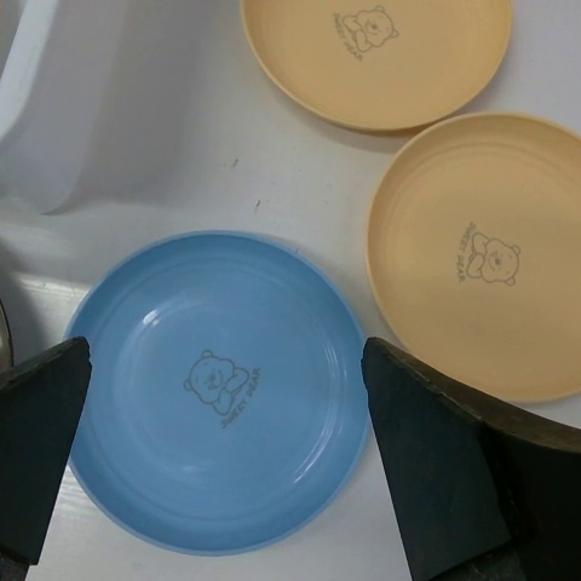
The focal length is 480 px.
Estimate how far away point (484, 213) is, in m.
0.343
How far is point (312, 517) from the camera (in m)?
0.292
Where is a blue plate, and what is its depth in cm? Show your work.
Location: (224, 424)
Endpoints: (215, 232), (221, 553)
Size in the image = sqrt((221 - 215)^2 + (553 - 232)^2) = 321 px
True size: about 20.2 cm
Distance from the camera = focal length * true size / size in the image = 480 * 20.2 / 321 = 30.2 cm
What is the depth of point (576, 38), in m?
0.374
